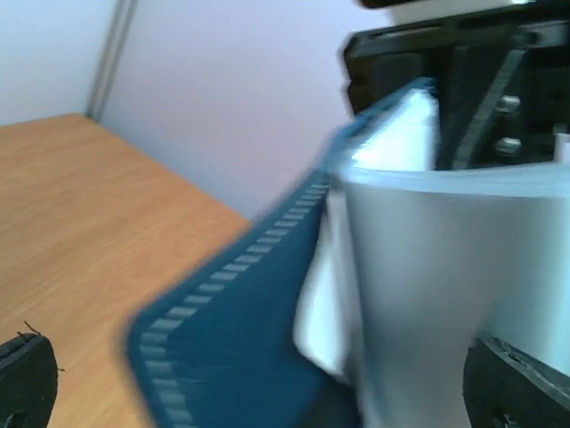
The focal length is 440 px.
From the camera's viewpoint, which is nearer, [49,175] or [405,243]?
[405,243]

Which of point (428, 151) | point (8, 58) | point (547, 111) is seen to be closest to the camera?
point (428, 151)

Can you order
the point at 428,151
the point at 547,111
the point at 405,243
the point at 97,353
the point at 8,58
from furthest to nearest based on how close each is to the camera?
the point at 8,58, the point at 97,353, the point at 547,111, the point at 428,151, the point at 405,243

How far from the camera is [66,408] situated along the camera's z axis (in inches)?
14.96

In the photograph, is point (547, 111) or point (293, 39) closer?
point (547, 111)

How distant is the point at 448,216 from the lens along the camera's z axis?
0.084 meters

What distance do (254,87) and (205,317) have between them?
747mm

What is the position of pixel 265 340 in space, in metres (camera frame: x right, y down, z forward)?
(-0.003, 0.022, 0.076)

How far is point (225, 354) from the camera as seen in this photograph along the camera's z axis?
0.068 metres

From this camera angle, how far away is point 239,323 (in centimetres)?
7.0

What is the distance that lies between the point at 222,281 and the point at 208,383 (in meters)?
0.015

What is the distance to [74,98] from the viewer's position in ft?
2.660

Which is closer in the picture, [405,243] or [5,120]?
[405,243]

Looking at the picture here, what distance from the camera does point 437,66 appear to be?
0.181 metres

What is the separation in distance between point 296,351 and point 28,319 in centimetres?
44.4

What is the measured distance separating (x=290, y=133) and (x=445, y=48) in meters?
0.612

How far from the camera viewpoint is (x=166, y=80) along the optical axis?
810mm

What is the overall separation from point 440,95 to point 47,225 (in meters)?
0.532

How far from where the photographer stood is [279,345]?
79 mm

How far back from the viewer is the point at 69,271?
1.662 ft

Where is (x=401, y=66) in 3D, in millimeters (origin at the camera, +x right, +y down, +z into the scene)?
(48, -61, 182)

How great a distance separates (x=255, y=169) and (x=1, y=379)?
0.755 metres

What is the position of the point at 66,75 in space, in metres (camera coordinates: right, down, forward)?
(-0.395, -0.251, 0.761)
